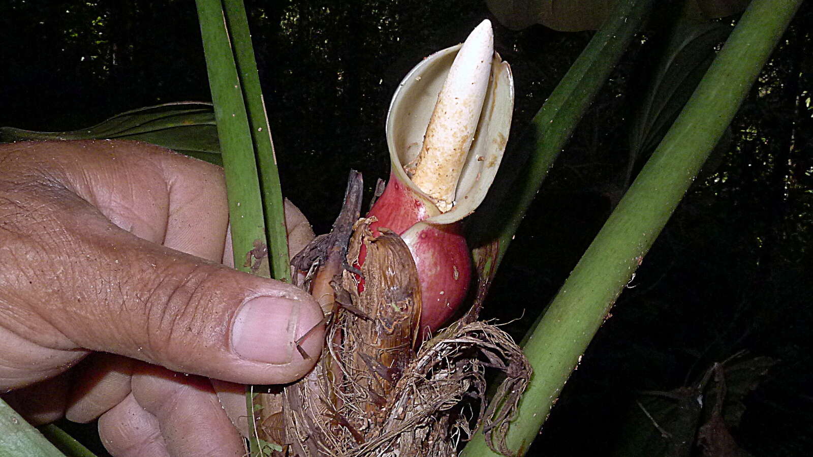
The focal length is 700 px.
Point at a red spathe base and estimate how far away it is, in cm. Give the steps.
Location: (426, 251)
Endpoints: (390, 173), (455, 313)
Size in the image = √((455 − 390)² + (313 − 173)²) = 154 px
Actual size ≈ 3.6 cm
Depth = focal length × actual size / size in the image = 700 × 3.6 / 154 = 16.4 cm
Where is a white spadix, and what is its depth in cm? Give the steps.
Location: (455, 119)
Endpoints: (431, 199), (486, 20)
Size in the image = √((486 − 431)² + (199 − 20)²) = 187 px
Actual size ≈ 4.2 cm
Depth = focal length × actual size / size in the image = 700 × 4.2 / 187 = 15.7 cm
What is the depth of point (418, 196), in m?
0.163
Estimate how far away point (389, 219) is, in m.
0.165
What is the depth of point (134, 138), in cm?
21.7
